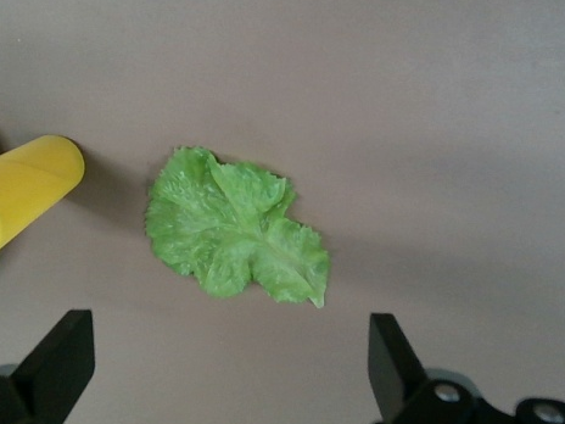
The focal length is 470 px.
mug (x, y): no mug in view
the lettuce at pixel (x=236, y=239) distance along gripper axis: 20.7 cm
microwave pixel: not found
